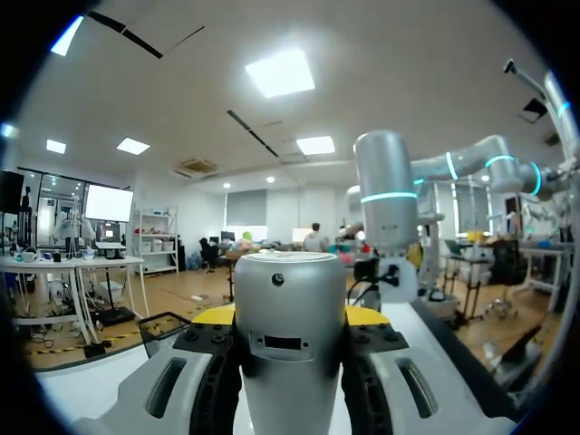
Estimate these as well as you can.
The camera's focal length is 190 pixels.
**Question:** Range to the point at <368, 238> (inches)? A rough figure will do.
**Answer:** Roughly 11 in from the viewpoint.

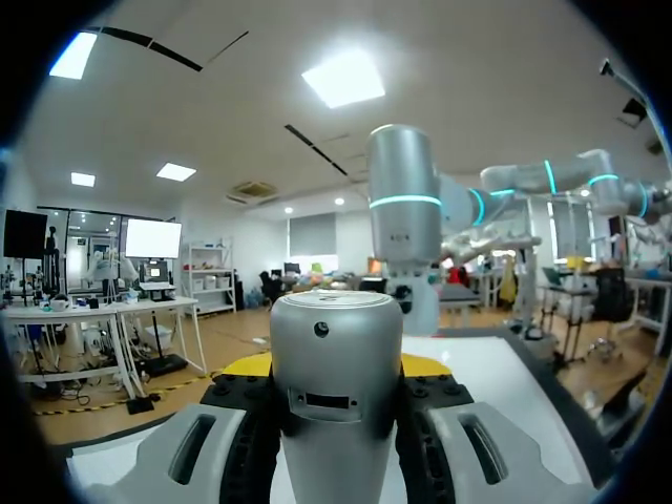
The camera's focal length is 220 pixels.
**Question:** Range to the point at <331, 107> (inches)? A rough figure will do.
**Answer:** Roughly 74 in from the viewpoint.

